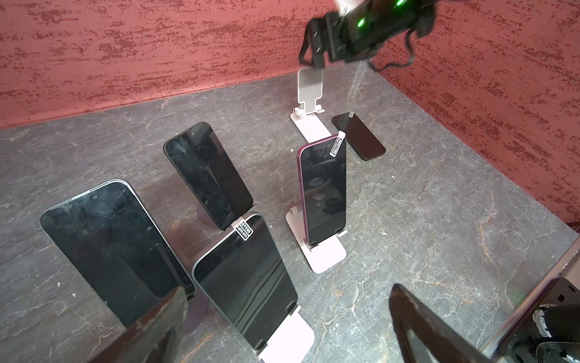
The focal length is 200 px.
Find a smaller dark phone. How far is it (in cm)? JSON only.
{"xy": [207, 175], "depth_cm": 29.5}
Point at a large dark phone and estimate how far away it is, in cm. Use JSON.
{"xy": [112, 251], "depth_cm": 19.9}
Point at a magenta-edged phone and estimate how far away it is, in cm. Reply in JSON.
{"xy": [323, 191], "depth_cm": 27.4}
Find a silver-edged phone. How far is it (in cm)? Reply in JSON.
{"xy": [248, 283], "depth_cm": 19.3}
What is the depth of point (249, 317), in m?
0.20
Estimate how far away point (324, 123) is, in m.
0.54
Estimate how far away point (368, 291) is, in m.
0.32
